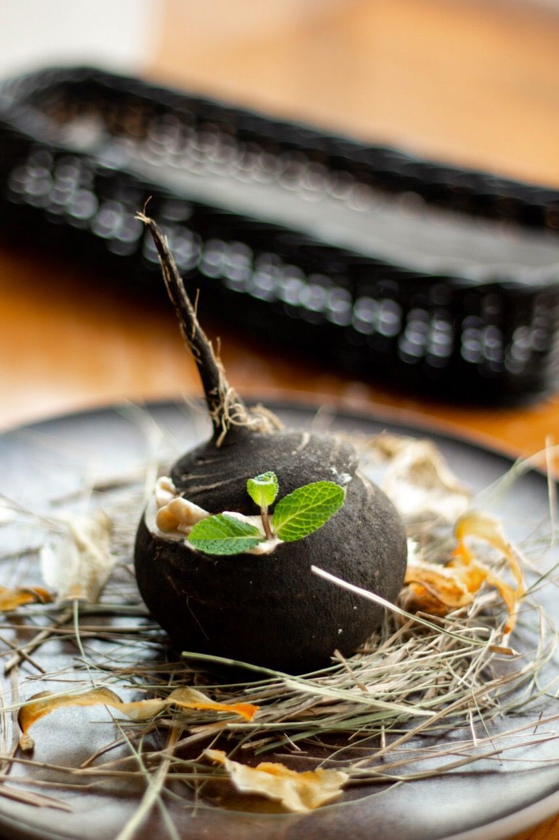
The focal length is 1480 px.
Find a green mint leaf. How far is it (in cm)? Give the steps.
Location: (224, 535)
Opposite edges: (189, 534), (265, 537)
Apparent size = √((265 − 189)² + (537 − 534)²) = 76 px
Actual size ≈ 2.2 cm
Depth = focal length × actual size / apparent size = 1480 × 2.2 / 76 = 42.8 cm
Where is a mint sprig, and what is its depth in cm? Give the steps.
Location: (277, 527)
Opposite edges: (190, 542), (344, 491)
Apparent size = √((344 − 190)² + (542 − 491)²) = 162 px
Actual size ≈ 4.6 cm
Depth = focal length × actual size / apparent size = 1480 × 4.6 / 162 = 42.0 cm
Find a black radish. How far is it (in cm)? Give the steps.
Location: (266, 550)
Opposite edges: (142, 214), (316, 668)
Apparent size = √((316 − 142)² + (668 − 214)²) = 486 px
Actual size ≈ 14.3 cm
Depth = focal length × actual size / apparent size = 1480 × 14.3 / 486 = 43.5 cm
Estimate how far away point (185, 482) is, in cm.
45.7
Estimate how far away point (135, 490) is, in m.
0.56
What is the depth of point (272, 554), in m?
0.43
